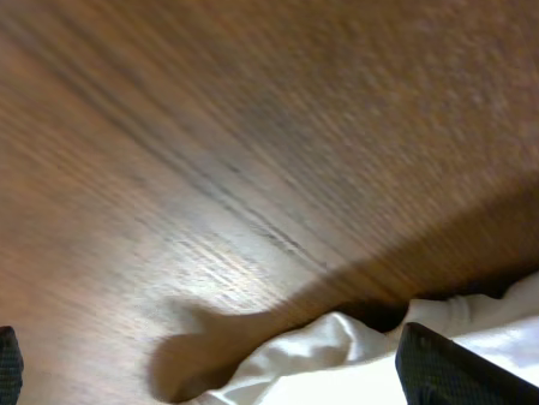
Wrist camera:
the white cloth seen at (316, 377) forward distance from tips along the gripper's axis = 3.6 cm
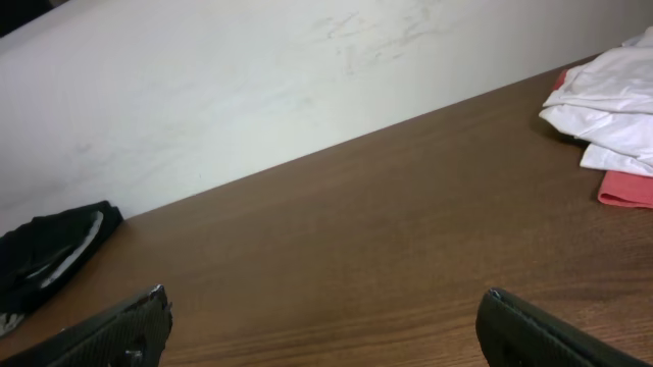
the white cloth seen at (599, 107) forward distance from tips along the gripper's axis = 29.2 cm
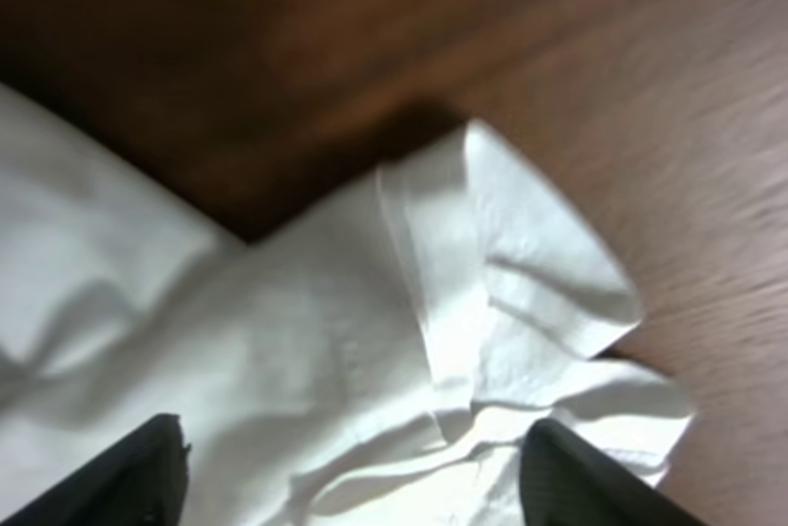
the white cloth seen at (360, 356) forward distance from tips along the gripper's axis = 4.4 cm
